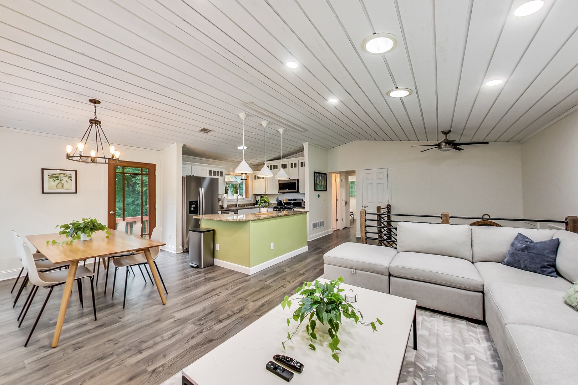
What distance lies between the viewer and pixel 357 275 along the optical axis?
282 cm

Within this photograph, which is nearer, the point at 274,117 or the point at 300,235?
the point at 274,117

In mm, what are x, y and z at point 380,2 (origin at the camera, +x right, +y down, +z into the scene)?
(626, -1304, 1516)

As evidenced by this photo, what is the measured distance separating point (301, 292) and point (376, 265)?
5.27 feet

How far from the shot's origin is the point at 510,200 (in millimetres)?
4824

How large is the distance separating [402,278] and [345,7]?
2.68 m

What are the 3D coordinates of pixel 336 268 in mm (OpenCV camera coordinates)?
(640, 1023, 2965)

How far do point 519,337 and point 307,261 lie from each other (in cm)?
318

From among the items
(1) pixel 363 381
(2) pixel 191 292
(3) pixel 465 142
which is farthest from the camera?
(3) pixel 465 142

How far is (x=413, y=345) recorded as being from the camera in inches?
72.5

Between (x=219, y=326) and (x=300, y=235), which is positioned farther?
(x=300, y=235)

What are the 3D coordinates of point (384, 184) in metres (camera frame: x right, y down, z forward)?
(2.62, -0.21, 6.09)

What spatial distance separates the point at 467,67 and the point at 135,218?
6203mm

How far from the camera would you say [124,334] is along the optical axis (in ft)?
6.91

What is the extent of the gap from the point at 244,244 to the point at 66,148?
8.65 ft

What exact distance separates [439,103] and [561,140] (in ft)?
6.17

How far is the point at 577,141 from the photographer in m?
2.83

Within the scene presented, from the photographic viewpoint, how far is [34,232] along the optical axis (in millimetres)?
3734

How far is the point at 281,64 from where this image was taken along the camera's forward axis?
2.40m

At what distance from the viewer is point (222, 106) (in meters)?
3.52

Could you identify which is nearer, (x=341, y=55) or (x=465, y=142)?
(x=341, y=55)

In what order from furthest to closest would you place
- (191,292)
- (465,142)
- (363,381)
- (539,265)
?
(465,142)
(191,292)
(539,265)
(363,381)

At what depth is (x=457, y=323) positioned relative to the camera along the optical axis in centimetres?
221
